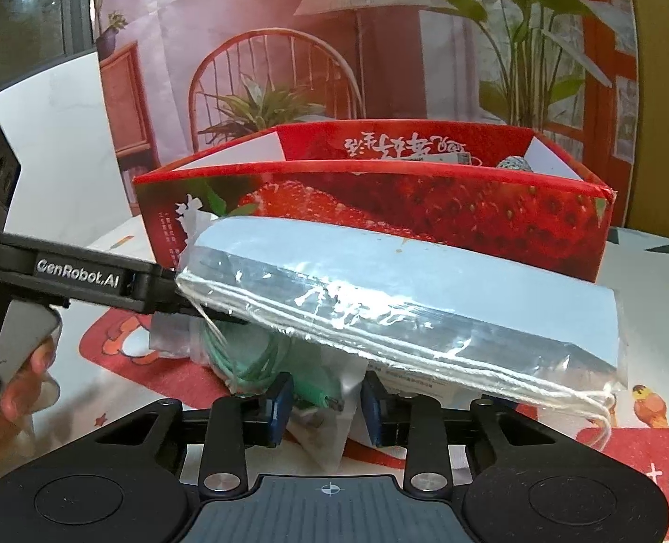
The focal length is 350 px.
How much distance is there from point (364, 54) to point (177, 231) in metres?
0.52

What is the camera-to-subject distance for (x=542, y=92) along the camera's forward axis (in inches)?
18.72

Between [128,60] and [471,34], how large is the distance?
0.84 m

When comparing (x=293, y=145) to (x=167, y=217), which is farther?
(x=293, y=145)

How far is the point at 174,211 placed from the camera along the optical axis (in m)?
0.24

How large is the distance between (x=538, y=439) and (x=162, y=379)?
25.0 cm

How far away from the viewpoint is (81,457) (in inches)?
2.00

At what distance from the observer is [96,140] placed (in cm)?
97.1

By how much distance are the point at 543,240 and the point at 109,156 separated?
1312 millimetres

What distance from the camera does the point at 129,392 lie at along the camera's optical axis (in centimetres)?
22.5

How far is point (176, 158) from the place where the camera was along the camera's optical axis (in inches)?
32.65

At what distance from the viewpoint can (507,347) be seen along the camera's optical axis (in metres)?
0.09

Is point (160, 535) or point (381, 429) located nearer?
point (160, 535)

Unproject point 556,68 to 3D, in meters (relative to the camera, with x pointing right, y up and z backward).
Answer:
(0.380, 0.357, -0.440)

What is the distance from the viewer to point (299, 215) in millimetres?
199

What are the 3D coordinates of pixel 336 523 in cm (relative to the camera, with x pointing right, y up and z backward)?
(0.0, -4.0, -4.5)

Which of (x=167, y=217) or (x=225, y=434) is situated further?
(x=167, y=217)
